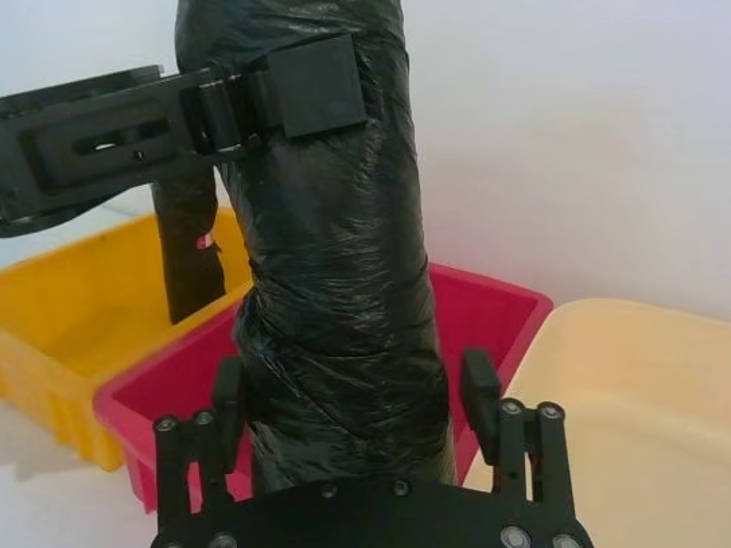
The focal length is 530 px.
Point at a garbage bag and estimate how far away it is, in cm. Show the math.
Pixel: (186, 201)
Edges: (162, 250), (213, 243)
Size in the image = sqrt((213 - 162)^2 + (250 - 243)^2) = 51 px
Real size: about 4.0 cm
Distance = focal length * real size / size in the image = 530 * 4.0 / 51 = 41.6 cm
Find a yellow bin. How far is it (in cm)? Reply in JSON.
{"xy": [49, 326], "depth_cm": 43.3}
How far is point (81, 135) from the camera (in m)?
0.101
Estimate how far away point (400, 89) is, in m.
0.120
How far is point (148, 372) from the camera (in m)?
0.293
